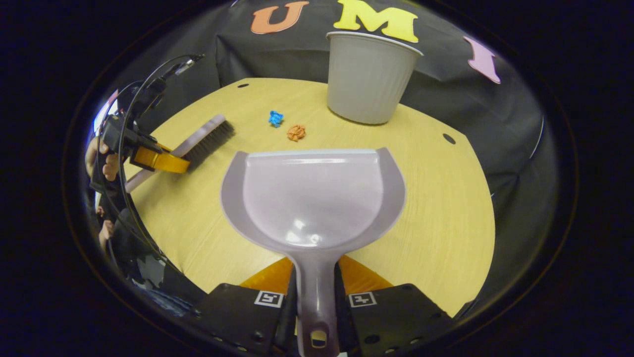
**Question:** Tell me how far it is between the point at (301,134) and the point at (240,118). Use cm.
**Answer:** Roughly 20.2 centimetres.

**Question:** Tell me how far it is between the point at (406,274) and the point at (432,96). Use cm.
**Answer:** Roughly 70.2 centimetres.

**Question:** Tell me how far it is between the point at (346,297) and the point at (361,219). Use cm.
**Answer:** Roughly 10.6 centimetres.

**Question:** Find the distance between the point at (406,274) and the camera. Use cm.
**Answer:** Roughly 16.5 centimetres from the viewpoint.

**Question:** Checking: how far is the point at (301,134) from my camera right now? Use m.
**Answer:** Estimated at 0.298 metres.

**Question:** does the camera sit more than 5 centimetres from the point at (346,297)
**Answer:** Yes

